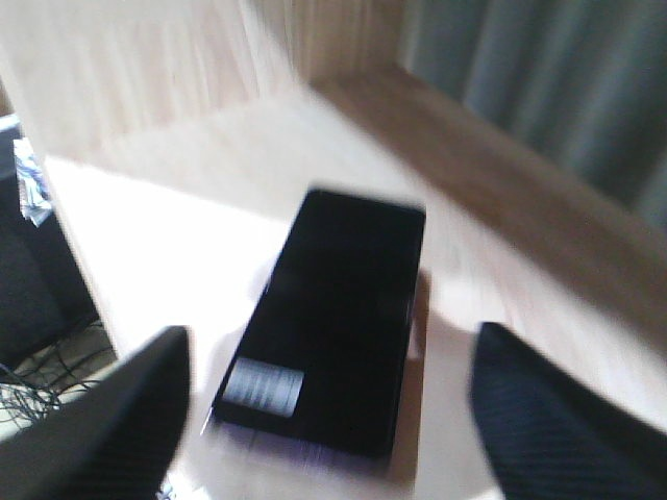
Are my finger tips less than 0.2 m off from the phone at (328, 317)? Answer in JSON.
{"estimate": true}
